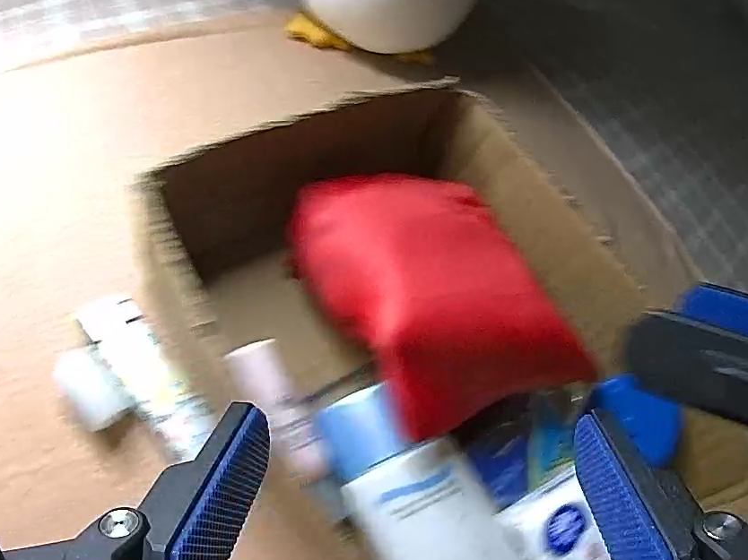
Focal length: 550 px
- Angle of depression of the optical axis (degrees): 55°
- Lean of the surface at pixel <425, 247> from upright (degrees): 81°
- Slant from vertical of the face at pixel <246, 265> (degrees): 89°
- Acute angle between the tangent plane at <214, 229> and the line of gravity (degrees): 10°
